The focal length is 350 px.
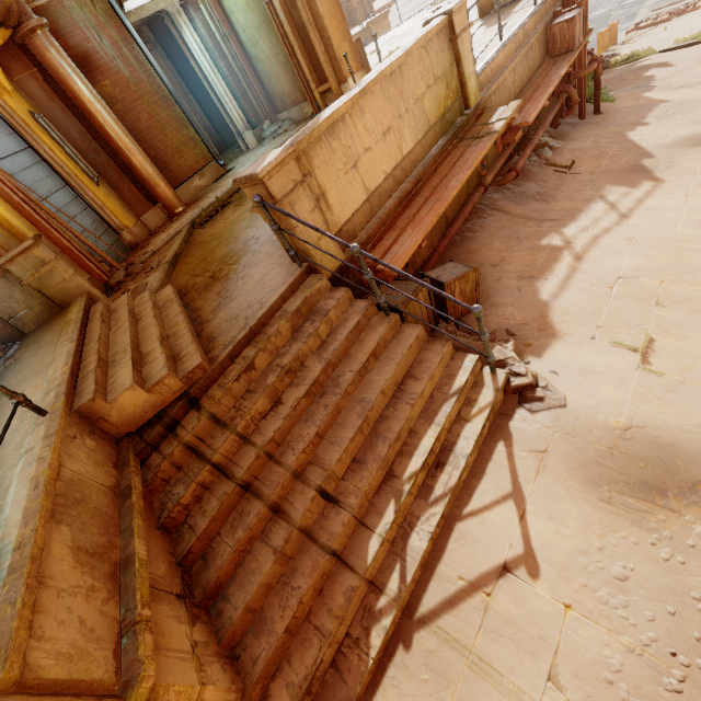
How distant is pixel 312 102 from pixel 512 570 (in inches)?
471

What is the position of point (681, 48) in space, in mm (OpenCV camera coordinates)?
(11698, -10654, 12375)

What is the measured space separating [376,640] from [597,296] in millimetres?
4741

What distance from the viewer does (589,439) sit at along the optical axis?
3295mm

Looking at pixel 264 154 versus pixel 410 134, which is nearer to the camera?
pixel 264 154

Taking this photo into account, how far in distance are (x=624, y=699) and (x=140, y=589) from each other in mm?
3124

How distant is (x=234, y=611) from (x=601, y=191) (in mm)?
8894

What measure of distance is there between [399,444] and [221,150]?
44.5 ft

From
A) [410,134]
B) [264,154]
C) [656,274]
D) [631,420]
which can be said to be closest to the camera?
[631,420]

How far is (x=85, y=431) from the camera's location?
3.22 metres

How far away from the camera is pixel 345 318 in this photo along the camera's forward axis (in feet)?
13.9

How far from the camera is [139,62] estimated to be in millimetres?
8734

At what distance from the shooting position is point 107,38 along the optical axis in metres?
8.22

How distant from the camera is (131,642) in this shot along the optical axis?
205 cm

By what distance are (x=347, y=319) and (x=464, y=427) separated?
178 centimetres

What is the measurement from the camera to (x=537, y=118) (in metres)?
8.73

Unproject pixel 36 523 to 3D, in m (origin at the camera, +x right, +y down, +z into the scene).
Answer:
(-1.89, 1.04, 2.12)

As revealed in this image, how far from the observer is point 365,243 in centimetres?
501

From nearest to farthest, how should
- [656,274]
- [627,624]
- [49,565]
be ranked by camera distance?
1. [49,565]
2. [627,624]
3. [656,274]

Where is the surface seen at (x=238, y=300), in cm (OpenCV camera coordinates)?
(-149, -66, 464)

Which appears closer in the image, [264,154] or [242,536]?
[242,536]

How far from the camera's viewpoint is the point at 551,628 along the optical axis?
8.21 ft

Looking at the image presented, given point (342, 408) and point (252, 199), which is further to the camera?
point (252, 199)
